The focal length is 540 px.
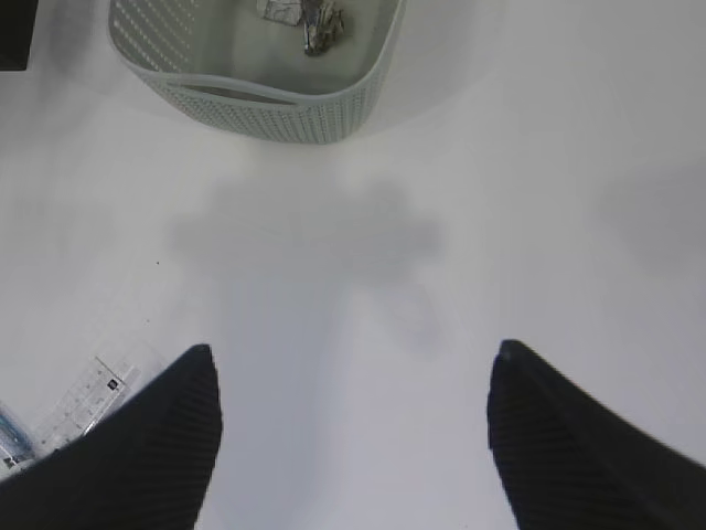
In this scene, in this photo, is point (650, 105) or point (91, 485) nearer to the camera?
point (91, 485)

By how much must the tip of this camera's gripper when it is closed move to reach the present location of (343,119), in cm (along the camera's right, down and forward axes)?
(-0.5, -9.7, 19.1)

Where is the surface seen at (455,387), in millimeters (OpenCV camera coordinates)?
(59, 84, 320)

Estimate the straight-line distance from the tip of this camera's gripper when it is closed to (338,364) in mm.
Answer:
210

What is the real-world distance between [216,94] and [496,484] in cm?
26.6

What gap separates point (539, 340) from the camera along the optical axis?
0.323 metres

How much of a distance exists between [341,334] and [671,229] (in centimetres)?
21.2

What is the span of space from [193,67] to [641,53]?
29.9 centimetres

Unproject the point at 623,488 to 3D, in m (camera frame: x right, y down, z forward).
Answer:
(0.033, 0.030, 0.067)

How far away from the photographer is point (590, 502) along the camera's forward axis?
0.243 ft

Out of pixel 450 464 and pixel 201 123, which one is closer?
pixel 450 464

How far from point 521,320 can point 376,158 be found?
0.449 ft

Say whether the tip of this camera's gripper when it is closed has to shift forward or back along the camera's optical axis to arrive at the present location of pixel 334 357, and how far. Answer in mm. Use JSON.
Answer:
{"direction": "forward", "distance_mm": 206}

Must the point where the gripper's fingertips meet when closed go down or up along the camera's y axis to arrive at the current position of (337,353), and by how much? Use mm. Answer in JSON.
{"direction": "down", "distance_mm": 41}

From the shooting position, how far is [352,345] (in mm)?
328

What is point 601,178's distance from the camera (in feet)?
1.130

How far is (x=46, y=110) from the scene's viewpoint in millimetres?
374

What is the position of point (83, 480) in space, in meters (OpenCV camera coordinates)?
(-0.035, 0.030, 0.070)

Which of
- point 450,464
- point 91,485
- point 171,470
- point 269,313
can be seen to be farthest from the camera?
point 269,313

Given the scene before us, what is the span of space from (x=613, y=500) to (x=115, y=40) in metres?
0.298

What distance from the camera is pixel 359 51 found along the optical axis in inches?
14.64

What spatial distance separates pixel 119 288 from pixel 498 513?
261 mm

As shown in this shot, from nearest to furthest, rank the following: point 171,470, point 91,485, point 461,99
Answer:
1. point 91,485
2. point 171,470
3. point 461,99

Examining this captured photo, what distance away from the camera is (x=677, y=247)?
332 mm

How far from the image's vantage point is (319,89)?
369 millimetres

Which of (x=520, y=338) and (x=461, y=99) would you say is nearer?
(x=520, y=338)

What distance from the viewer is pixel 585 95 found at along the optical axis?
358 millimetres
